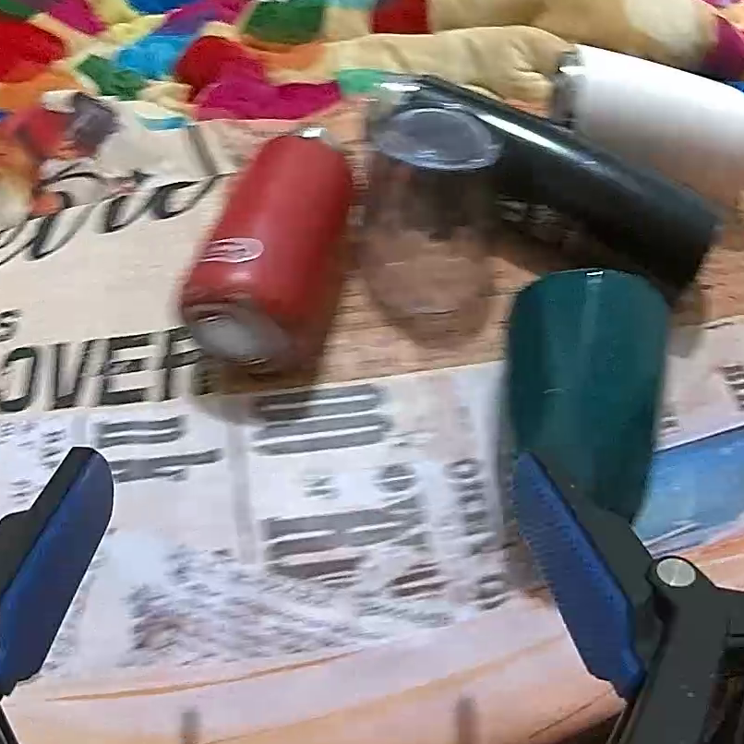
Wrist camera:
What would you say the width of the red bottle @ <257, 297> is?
A gripper closing on the red bottle @ <257, 297> needs an opening of about 5.8 cm.
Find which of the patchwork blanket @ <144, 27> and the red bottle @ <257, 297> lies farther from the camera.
Of the two, the patchwork blanket @ <144, 27> and the red bottle @ <257, 297>, the farther is the patchwork blanket.
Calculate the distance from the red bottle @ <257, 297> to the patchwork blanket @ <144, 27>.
distance from the red bottle @ <257, 297> to the patchwork blanket @ <144, 27> is roughly 73.9 cm
